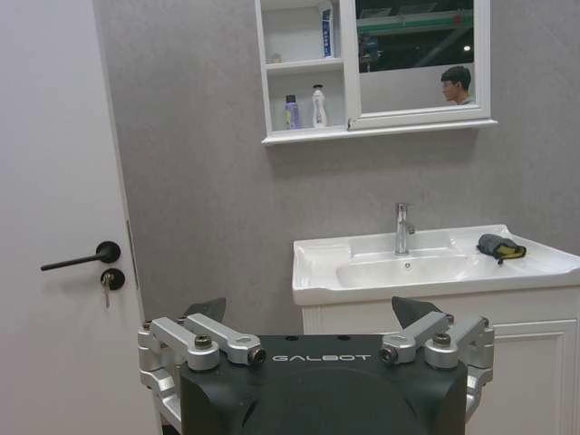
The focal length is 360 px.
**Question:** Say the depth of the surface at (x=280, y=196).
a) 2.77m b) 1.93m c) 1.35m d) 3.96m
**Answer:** c)

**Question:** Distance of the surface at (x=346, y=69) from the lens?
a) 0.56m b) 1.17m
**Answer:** b)

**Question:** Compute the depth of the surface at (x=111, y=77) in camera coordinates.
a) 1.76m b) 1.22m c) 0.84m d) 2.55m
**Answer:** b)

